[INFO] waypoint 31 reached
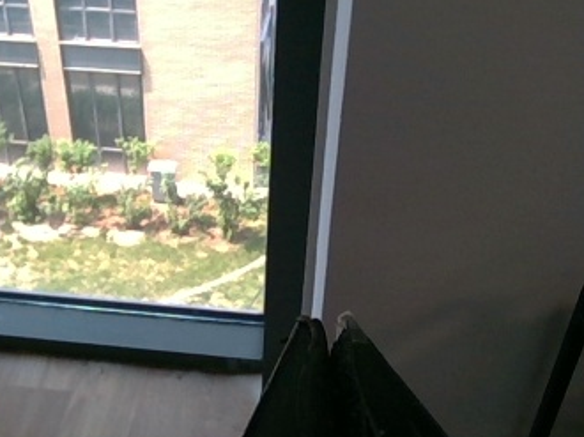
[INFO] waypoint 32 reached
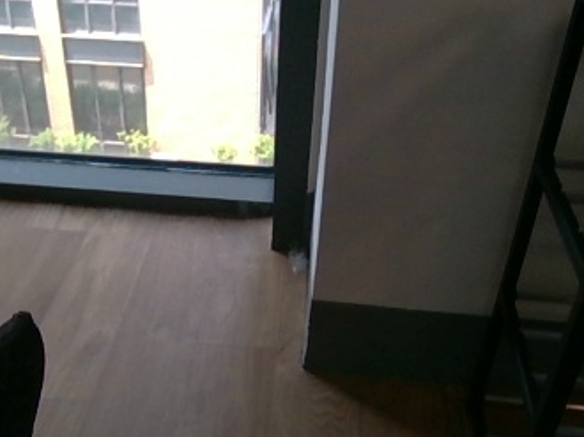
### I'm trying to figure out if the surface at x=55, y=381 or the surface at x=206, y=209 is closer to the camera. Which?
surface at x=55, y=381

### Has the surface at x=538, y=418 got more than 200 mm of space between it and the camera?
Yes

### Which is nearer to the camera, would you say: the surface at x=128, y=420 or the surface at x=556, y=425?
surface at x=556, y=425

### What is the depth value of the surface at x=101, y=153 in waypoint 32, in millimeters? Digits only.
1109

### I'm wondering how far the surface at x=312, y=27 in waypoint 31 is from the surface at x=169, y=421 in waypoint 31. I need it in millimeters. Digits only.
645

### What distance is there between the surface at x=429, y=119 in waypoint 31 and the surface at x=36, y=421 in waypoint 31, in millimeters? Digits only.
777

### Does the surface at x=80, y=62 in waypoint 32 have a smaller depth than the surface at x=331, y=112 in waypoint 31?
No

